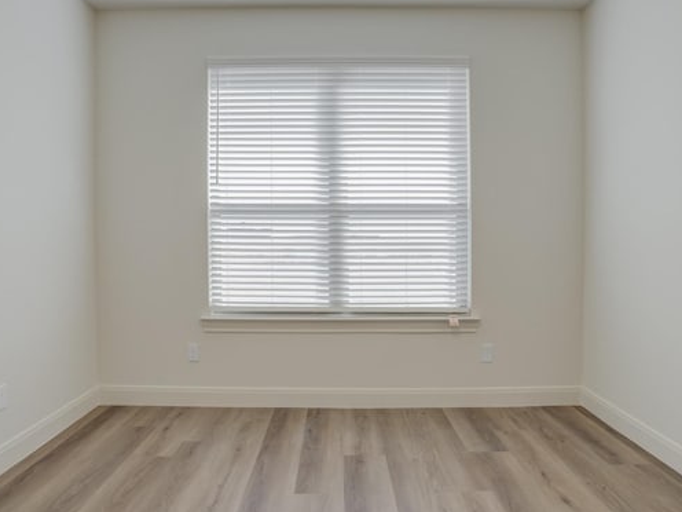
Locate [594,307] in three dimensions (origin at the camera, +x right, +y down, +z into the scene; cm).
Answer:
(166, 34, 343)

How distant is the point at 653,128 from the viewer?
2800 mm

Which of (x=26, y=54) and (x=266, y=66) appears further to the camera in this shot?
(x=266, y=66)

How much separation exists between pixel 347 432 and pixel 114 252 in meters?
1.98

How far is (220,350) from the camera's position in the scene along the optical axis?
3.55 meters

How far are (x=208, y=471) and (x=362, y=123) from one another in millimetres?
2326

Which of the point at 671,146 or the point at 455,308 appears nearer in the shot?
the point at 671,146

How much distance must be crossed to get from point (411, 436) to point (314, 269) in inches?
48.9

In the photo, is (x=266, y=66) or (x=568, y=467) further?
(x=266, y=66)

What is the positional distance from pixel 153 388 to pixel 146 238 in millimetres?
1034

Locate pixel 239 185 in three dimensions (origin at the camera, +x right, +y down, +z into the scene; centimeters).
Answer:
(-69, -48, 352)

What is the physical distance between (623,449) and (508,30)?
106 inches

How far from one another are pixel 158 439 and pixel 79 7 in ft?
9.07

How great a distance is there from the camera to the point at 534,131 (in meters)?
3.54

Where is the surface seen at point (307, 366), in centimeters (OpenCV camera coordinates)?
(-23, 76, 355)

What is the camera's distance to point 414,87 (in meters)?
3.51

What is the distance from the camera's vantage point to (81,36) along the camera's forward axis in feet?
11.0

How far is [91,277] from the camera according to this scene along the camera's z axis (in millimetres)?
3487

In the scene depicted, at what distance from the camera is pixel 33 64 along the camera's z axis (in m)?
2.83

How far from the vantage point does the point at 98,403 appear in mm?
3555

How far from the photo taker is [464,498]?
2.29 meters
